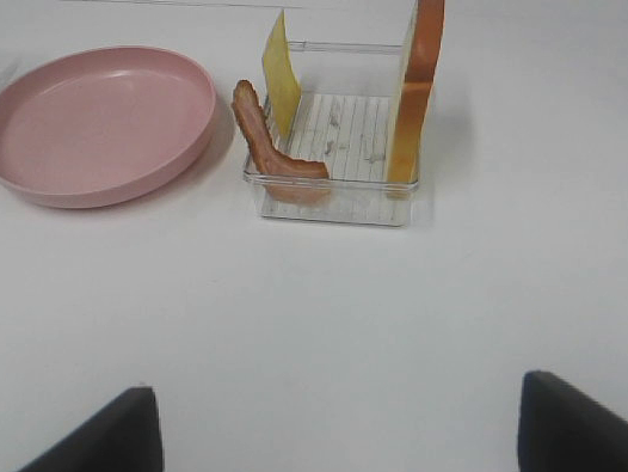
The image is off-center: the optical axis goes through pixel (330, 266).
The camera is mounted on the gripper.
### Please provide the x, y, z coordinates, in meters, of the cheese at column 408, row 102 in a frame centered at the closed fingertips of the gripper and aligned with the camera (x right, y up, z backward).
[0.054, 0.146, -0.299]

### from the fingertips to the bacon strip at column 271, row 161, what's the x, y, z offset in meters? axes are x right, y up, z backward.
[-0.046, 0.111, -0.340]

